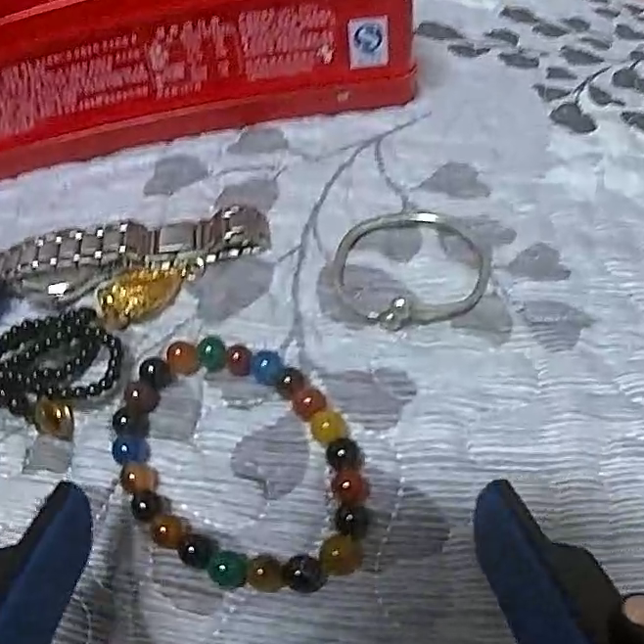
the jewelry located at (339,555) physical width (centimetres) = 5.5
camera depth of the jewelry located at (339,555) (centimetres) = 11.6
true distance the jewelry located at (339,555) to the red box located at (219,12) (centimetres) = 18.0
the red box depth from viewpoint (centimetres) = 19.1
